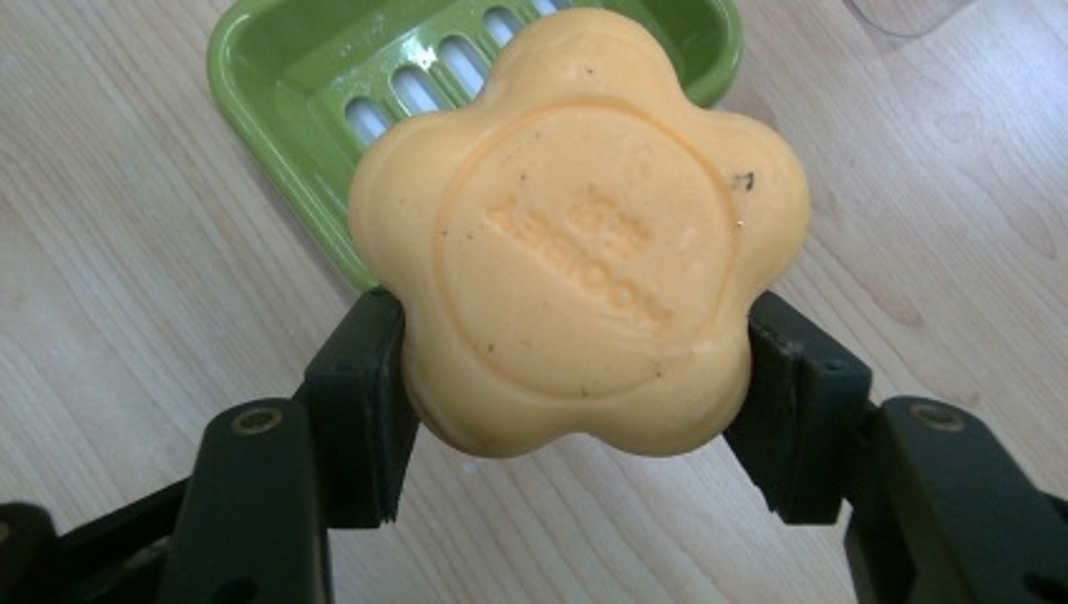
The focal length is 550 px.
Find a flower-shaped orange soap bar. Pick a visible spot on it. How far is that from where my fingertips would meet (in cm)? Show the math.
Where the fingertips would meet: at (576, 333), depth ≈ 11.2 cm
Flower-shaped orange soap bar: at (580, 210), depth ≈ 6.8 cm
Ahead = object depth − fingertip depth = 6.8 − 11.2 = -4.4 cm
Right of the fingertips ≈ -0.3 cm
Down from the fingertips ≈ -1.8 cm
Distance = √(ahead² + right² + down²) = √((-4.4)² + (-0.3)² + (-1.8)²) = 4.8 cm
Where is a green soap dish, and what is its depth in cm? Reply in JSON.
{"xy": [328, 69], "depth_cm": 15.4}
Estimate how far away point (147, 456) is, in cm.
15.8
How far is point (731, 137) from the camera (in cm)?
7.2
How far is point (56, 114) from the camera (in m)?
0.163
